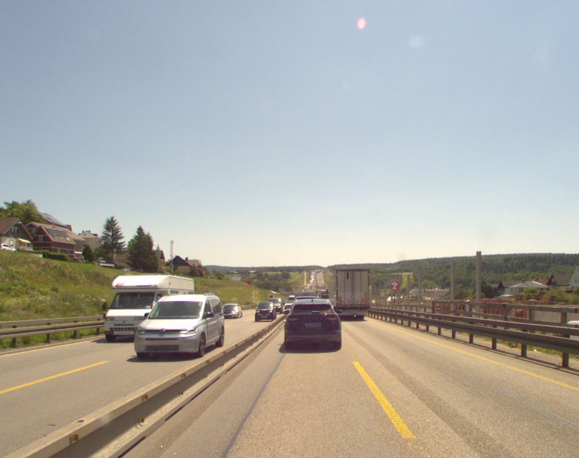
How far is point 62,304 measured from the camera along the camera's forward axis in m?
29.5

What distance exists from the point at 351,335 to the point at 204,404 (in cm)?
1346

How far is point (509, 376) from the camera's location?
325 inches

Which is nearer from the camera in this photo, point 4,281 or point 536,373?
point 536,373

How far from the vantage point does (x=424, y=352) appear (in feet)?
41.4

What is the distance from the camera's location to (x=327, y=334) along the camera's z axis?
1292cm

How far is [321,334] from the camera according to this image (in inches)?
510

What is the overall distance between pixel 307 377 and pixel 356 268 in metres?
26.3

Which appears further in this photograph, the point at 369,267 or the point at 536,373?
the point at 369,267

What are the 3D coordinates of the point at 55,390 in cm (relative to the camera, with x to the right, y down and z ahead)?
(-403, 277, 759)

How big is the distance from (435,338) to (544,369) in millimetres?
8205

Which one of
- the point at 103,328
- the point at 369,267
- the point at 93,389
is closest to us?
the point at 93,389

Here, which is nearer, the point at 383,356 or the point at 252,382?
the point at 252,382

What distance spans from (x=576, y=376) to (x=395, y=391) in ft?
13.1

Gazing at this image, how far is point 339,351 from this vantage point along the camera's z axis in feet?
42.5

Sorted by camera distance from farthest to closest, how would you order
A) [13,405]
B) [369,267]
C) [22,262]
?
[22,262]
[369,267]
[13,405]

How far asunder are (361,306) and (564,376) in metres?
25.9

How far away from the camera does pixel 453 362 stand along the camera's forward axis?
10.4 metres

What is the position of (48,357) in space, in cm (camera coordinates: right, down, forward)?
(-684, 364, 1265)

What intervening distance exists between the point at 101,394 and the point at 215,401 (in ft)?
6.98

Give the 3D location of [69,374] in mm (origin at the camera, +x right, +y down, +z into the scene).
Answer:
(-4685, 3093, 9455)

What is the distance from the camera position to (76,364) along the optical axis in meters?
11.0

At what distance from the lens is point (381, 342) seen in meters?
15.6
